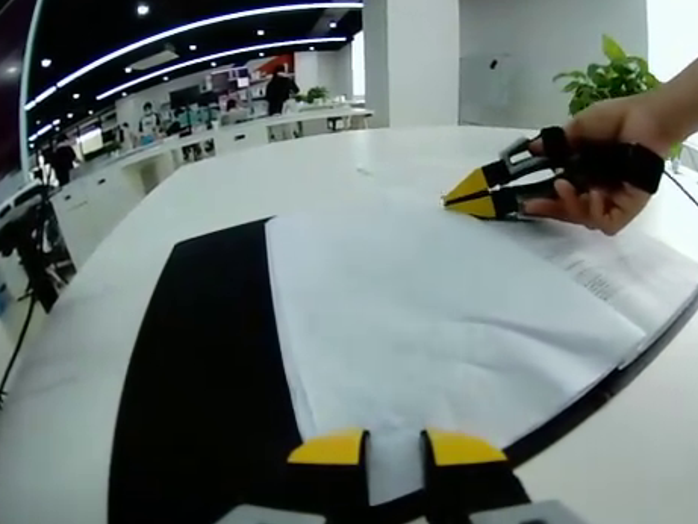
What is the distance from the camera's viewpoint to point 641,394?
10.2 centimetres

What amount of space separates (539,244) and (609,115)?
12.9 cm

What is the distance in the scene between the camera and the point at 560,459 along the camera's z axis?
9.1 cm

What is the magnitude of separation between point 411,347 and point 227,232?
10.01 inches

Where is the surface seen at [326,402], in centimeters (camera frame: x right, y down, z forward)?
(-1.2, 6.3, 13.5)

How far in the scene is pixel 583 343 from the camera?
13.2 cm

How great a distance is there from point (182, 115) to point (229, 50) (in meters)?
1.95

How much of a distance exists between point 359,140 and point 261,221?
1.793 feet

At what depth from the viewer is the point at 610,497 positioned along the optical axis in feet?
0.22

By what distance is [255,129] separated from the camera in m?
2.11

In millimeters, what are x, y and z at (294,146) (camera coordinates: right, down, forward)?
(-153, -312, 816)

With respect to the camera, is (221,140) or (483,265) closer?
(483,265)

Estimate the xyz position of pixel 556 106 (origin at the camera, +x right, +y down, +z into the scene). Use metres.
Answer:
(1.761, -1.442, 2.143)

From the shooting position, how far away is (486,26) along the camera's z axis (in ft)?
8.48

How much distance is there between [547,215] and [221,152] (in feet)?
7.50

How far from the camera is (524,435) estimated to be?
105 millimetres

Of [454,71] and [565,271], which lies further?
[454,71]

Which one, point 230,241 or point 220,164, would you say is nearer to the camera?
point 230,241

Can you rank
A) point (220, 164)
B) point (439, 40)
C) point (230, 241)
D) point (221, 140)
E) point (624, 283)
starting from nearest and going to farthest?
point (624, 283), point (230, 241), point (220, 164), point (221, 140), point (439, 40)

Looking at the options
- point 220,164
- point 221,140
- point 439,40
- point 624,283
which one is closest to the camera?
point 624,283

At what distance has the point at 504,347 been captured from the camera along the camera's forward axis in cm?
14.4

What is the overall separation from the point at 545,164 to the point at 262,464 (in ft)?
0.95

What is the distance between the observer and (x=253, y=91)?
13.677 feet
